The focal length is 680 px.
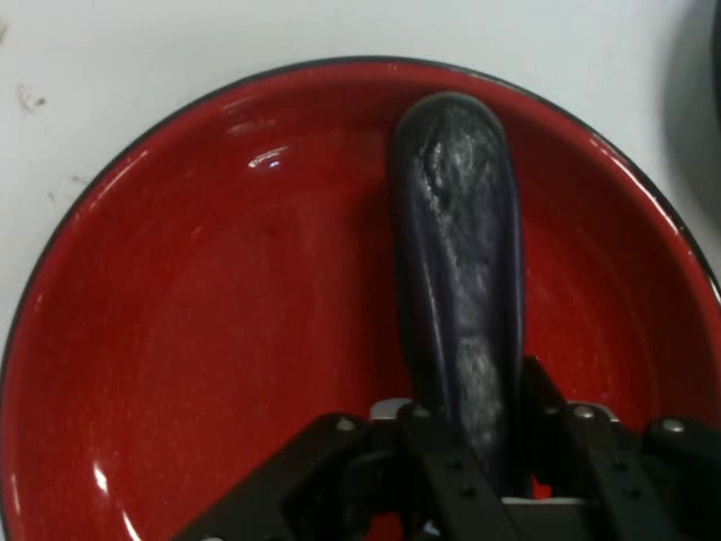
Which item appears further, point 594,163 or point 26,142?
point 26,142

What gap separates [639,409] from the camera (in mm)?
229

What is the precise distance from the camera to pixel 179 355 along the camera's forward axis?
10.11 inches

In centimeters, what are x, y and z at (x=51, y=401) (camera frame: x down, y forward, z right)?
(4.7, 24.3, -10.9)

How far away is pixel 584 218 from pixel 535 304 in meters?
0.035

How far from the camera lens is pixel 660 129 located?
0.829 ft

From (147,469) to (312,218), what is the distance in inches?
4.35

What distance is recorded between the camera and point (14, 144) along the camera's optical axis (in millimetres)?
282

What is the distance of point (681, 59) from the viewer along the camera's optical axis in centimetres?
25.7

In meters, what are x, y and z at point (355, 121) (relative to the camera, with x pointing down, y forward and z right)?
(-0.056, 0.255, -0.002)

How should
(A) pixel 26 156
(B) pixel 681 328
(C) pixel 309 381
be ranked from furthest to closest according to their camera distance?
(A) pixel 26 156 > (C) pixel 309 381 > (B) pixel 681 328

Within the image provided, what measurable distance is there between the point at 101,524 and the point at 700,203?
24.1cm

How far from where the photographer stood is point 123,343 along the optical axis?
25.8 cm

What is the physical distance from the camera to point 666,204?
0.723ft

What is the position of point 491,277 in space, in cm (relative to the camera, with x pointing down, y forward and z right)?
(0.2, 17.5, 3.4)

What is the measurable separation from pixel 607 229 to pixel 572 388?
0.183ft

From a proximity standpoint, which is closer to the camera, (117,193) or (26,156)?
(117,193)

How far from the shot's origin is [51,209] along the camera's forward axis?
0.275 metres

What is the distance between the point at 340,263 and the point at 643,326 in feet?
0.353

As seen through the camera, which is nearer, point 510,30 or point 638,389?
point 638,389

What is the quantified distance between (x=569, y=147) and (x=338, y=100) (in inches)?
3.31

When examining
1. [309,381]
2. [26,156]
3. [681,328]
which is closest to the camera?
[681,328]

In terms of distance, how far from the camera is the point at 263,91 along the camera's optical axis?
0.816ft
